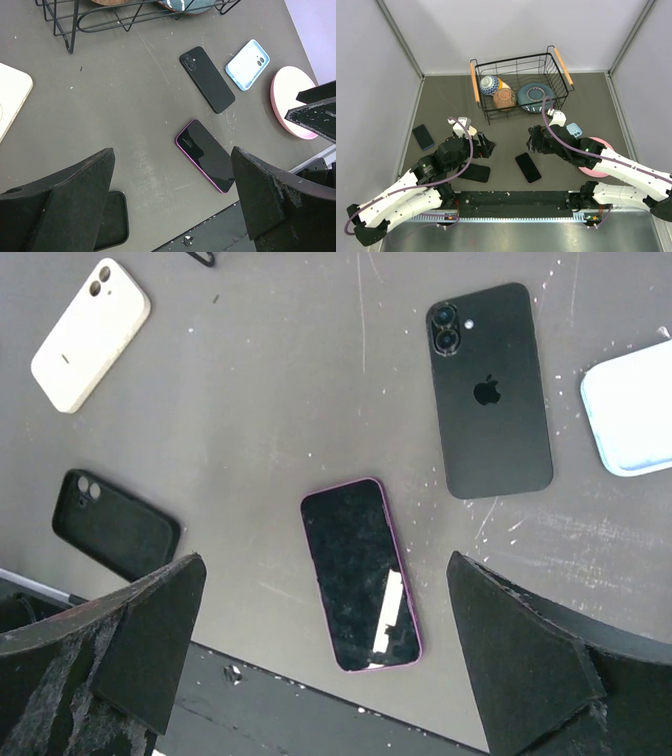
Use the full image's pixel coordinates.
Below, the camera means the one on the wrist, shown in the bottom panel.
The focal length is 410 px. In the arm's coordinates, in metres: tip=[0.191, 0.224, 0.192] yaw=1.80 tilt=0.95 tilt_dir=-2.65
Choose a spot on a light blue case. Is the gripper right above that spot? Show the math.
Light blue case: at (630, 409)
Where the gripper would land: (408, 540)
Gap right in the image ≈ 0.147 m
Gap up in the image ≈ 0.089 m
Image right, in the arm's axes = (cos(yaw), sin(yaw)) = (cos(1.80), sin(1.80)) = (-0.227, 0.974)
Image up, in the arm's axes = (-sin(yaw), cos(yaw)) = (-0.974, -0.227)
Move = gap right × image right + gap up × image up = 0.147 × (-0.227, 0.974) + 0.089 × (-0.974, -0.227) = (-0.120, 0.123) m
Goal = tip + move = (0.191, 0.224) + (-0.120, 0.123) = (0.071, 0.347) m
Length of the move = √((-0.120)² + 0.123²) = 0.172 m
Lined up (within 0.02 m)? 0.172 ≥ 0.02, so no
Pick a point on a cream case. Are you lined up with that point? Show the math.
Cream case: at (89, 321)
Where the gripper would land: (408, 540)
Gap right in the image ≈ -0.311 m
Gap up in the image ≈ 0.213 m
Image right, in the arm's axes = (cos(yaw), sin(yaw)) = (cos(1.80), sin(1.80)) = (-0.227, 0.974)
Image up, in the arm's axes = (-sin(yaw), cos(yaw)) = (-0.974, -0.227)
Move = gap right × image right + gap up × image up = -0.311 × (-0.227, 0.974) + 0.213 × (-0.974, -0.227) = (-0.137, -0.351) m
Goal = tip + move = (0.191, 0.224) + (-0.137, -0.351) = (0.054, -0.127) m
Length of the move = √((-0.137)² + (-0.351)²) = 0.377 m
Lined up (within 0.02 m)? 0.377 ≥ 0.02, so no
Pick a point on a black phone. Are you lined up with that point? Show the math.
Black phone: at (488, 405)
Where the gripper would land: (408, 540)
Gap right in the image ≈ 0.060 m
Gap up in the image ≈ 0.099 m
Image right, in the arm's axes = (cos(yaw), sin(yaw)) = (cos(1.80), sin(1.80)) = (-0.227, 0.974)
Image up, in the arm's axes = (-sin(yaw), cos(yaw)) = (-0.974, -0.227)
Move = gap right × image right + gap up × image up = 0.060 × (-0.227, 0.974) + 0.099 × (-0.974, -0.227) = (-0.110, 0.036) m
Goal = tip + move = (0.191, 0.224) + (-0.110, 0.036) = (0.081, 0.260) m
Length of the move = √((-0.110)² + 0.036²) = 0.116 m
Lined up (within 0.02 m)? 0.116 ≥ 0.02, so no
